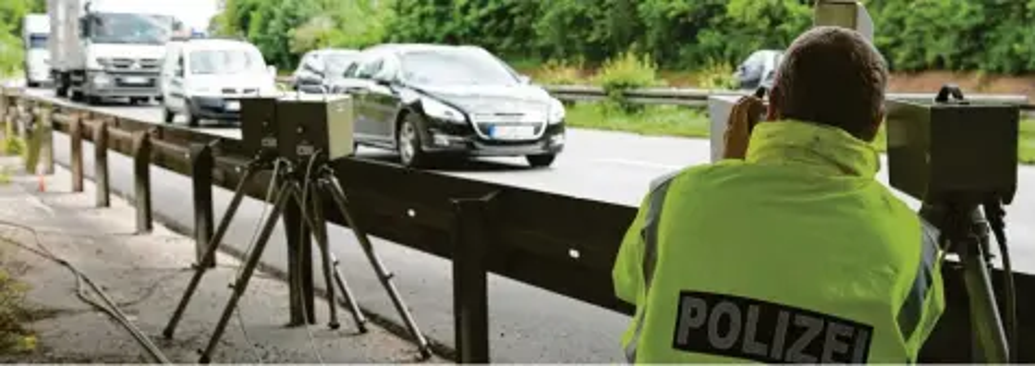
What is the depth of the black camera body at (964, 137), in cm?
260.0
